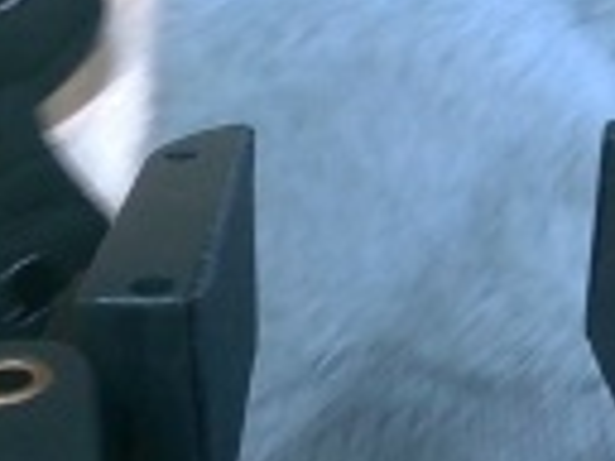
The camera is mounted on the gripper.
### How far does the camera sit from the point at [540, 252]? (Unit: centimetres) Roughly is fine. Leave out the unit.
17

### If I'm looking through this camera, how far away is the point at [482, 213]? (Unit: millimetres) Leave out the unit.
171

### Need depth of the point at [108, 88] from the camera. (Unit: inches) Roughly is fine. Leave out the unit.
9

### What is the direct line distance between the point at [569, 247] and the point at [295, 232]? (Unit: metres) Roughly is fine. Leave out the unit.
0.04

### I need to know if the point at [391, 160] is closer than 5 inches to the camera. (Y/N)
N

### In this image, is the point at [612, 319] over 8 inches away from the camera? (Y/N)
N

